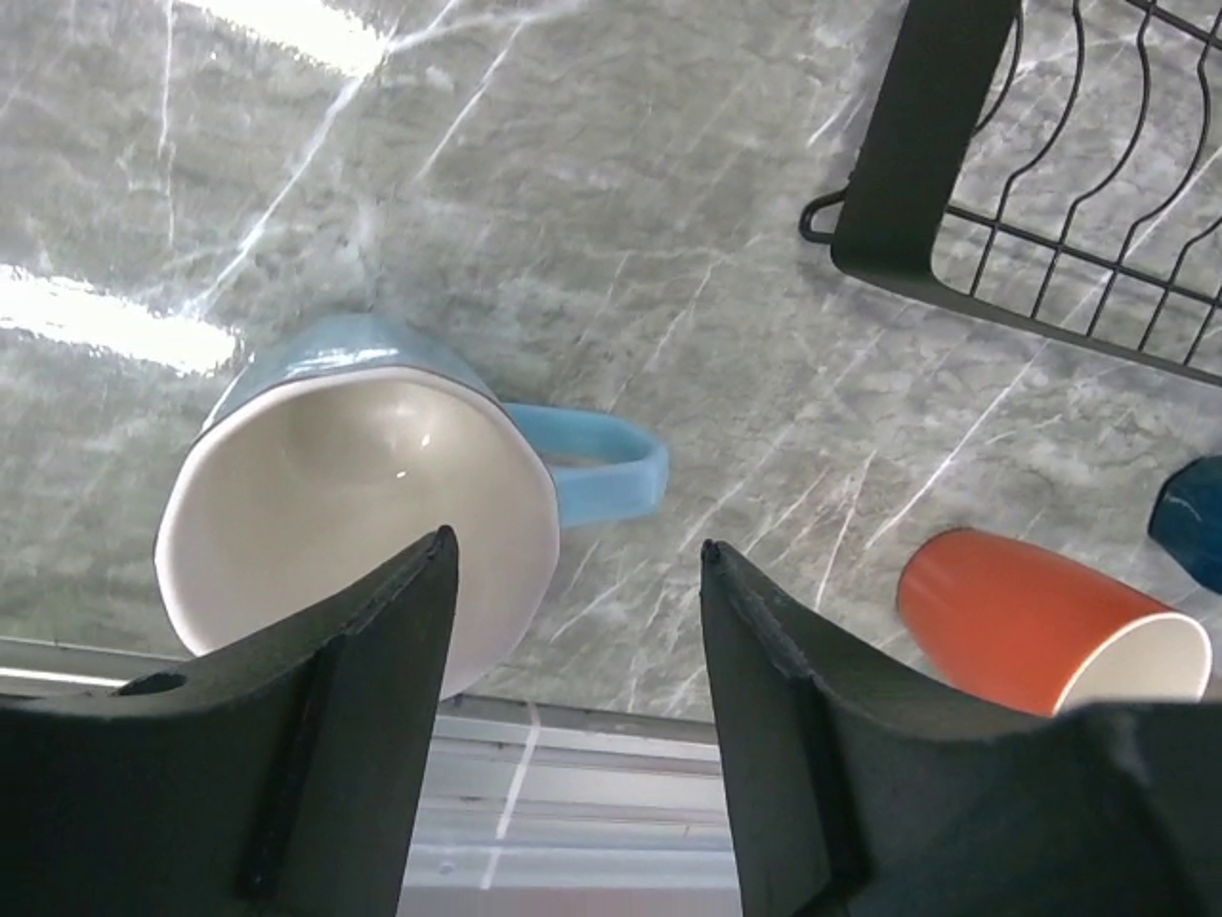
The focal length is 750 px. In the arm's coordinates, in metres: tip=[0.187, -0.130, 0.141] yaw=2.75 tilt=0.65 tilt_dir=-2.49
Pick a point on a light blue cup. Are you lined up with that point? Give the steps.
Light blue cup: pixel (621, 488)
Going straight down, the gripper lands at: (549, 513)
Error right in the picture ≈ 0.022 m
Error up in the picture ≈ 0.000 m
Picture right, in the arm's axes = (cos(yaw), sin(yaw)) = (cos(2.75), sin(2.75)) = (-0.924, 0.382)
Picture up, in the arm's axes = (-sin(yaw), cos(yaw)) = (-0.382, -0.924)
Move = error right × picture right + error up × picture up = 0.022 × (-0.924, 0.382) + 0.000 × (-0.382, -0.924) = (-0.020, 0.008) m
New position = tip + move = (0.187, -0.130) + (-0.020, 0.008) = (0.167, -0.122) m
Distance to move = √((-0.020)² + 0.008²) = 0.022 m
Lined up (within 0.02 m)? 0.022 ≥ 0.02, so no
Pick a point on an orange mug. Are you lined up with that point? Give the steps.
Orange mug: pixel (1024, 629)
Going straight down, the gripper lands at: (549, 513)
Error right in the picture ≈ 0.205 m
Error up in the picture ≈ -0.092 m
Picture right, in the arm's axes = (cos(yaw), sin(yaw)) = (cos(2.75), sin(2.75)) = (-0.924, 0.382)
Picture up, in the arm's axes = (-sin(yaw), cos(yaw)) = (-0.382, -0.924)
Move = error right × picture right + error up × picture up = 0.205 × (-0.924, 0.382) + (-0.092) × (-0.382, -0.924) = (-0.154, 0.163) m
New position = tip + move = (0.187, -0.130) + (-0.154, 0.163) = (0.033, 0.033) m
Distance to move = √((-0.154)² + 0.163²) = 0.224 m
Lined up (within 0.02 m)? 0.224 ≥ 0.02, so no
